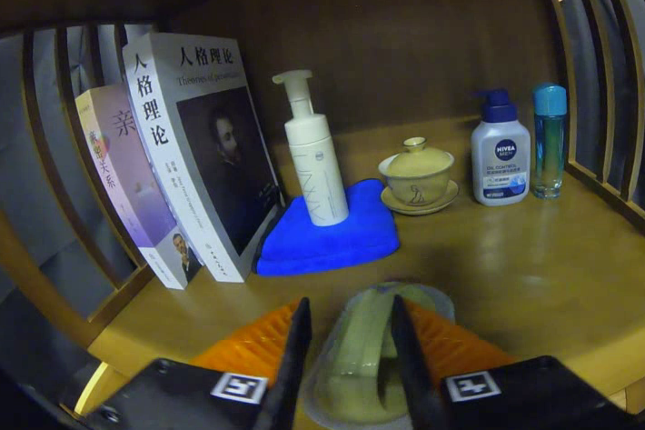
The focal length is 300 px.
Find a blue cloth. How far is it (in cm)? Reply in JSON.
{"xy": [305, 248], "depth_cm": 26.1}
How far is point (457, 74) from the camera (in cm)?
32.7
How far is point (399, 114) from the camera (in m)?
0.357
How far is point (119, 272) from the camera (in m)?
0.234
